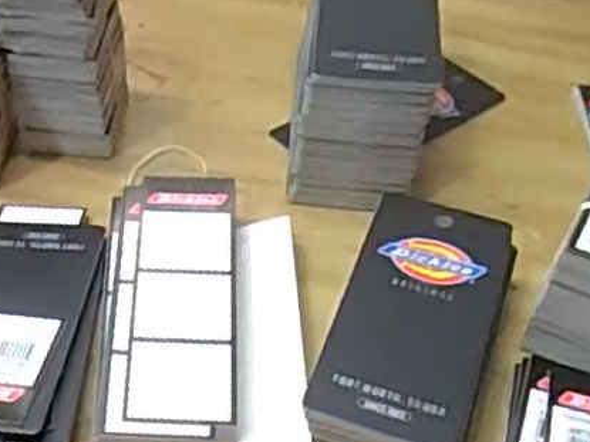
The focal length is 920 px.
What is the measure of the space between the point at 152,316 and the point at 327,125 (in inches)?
4.37

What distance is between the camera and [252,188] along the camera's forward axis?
41.1 centimetres

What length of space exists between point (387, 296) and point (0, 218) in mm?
163

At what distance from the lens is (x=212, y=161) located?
418mm

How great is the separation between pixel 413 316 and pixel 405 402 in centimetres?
3.7

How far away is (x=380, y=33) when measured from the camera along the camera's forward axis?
39.1cm

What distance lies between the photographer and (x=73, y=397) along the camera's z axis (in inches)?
12.15

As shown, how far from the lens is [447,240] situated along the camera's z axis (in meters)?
0.352

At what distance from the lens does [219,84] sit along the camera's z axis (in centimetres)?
46.6

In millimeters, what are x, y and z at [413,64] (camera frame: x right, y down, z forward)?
(44, -60, 381)

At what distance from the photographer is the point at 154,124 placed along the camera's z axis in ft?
1.426

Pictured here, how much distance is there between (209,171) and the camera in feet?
1.363

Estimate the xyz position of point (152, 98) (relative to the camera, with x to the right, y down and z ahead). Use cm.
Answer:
(-6.9, -5.9, 44.9)

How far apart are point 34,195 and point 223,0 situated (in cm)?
18.4

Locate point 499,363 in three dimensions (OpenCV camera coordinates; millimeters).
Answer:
(73, 53, 349)

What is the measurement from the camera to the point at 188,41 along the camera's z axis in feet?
1.599

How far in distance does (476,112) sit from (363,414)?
0.211 m
